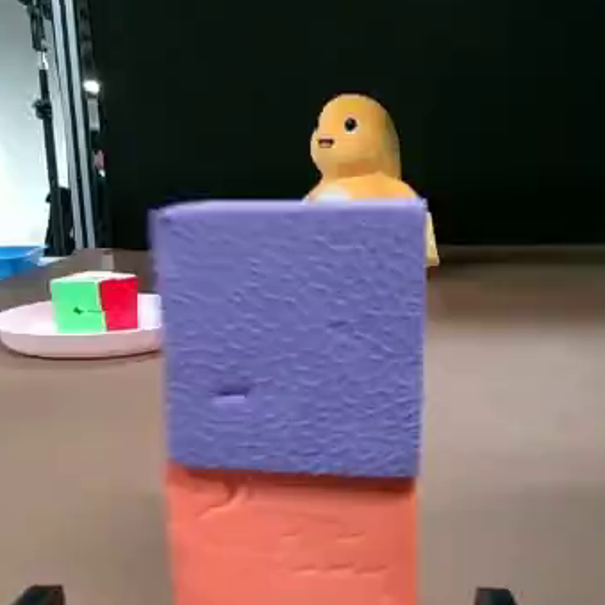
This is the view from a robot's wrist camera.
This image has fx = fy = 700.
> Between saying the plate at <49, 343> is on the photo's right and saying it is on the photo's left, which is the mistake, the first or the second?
the first
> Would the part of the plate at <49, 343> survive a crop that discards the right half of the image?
yes
